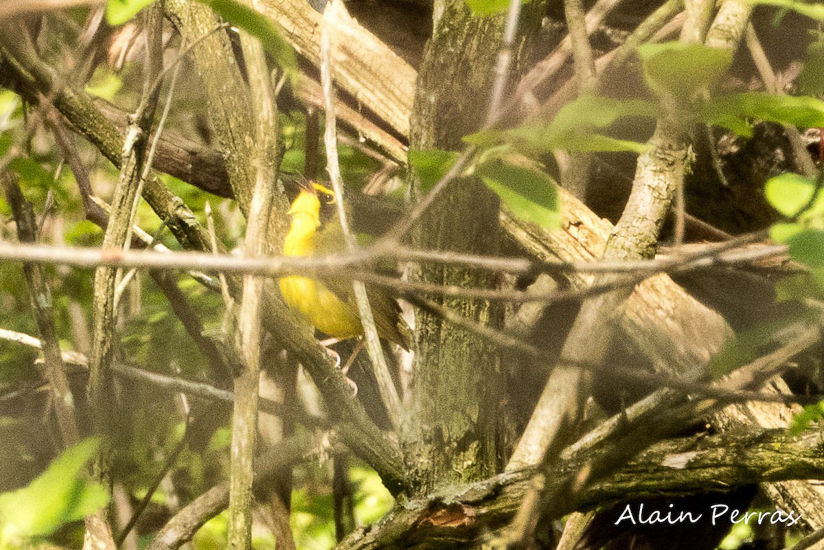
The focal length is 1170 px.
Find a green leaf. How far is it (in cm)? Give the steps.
Location: (581, 126)
Opposite edges: (479, 137), (658, 111)
Span in pixels = √((658 - 479)² + (137 - 111)²) = 181 px
Real span ≈ 7.0 cm
Distance = focal length · real span / span in pixels = 1170 · 7.0 / 181 = 45.2 cm
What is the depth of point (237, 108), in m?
0.655
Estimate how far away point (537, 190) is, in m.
0.469
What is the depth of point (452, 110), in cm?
64.6
